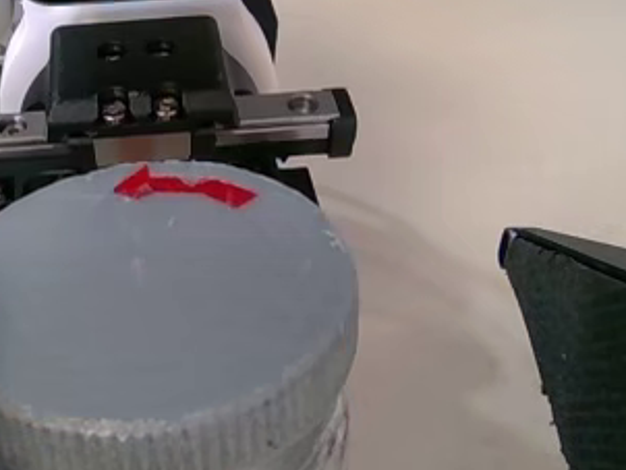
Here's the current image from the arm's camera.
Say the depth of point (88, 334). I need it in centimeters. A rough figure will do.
8 cm

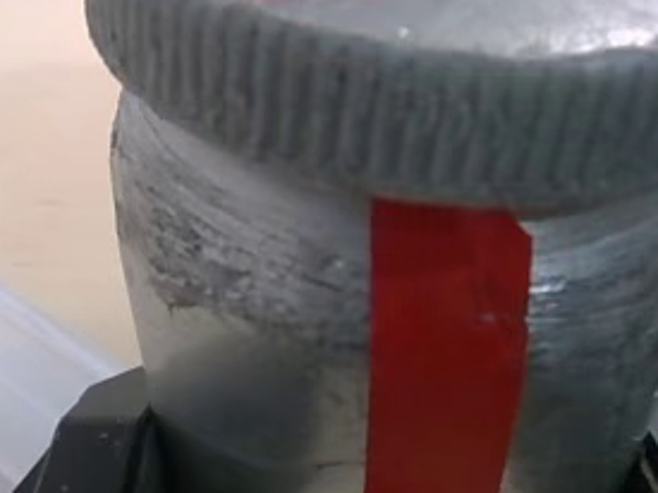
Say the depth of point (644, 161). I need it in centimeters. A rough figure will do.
6 cm

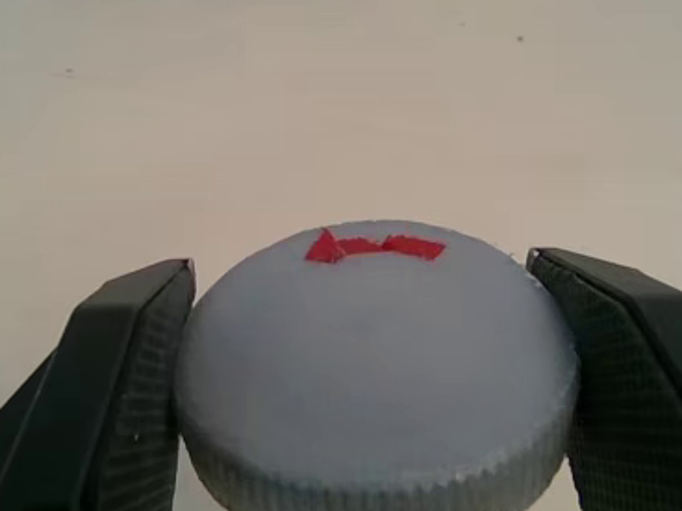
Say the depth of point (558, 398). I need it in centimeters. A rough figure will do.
8 cm

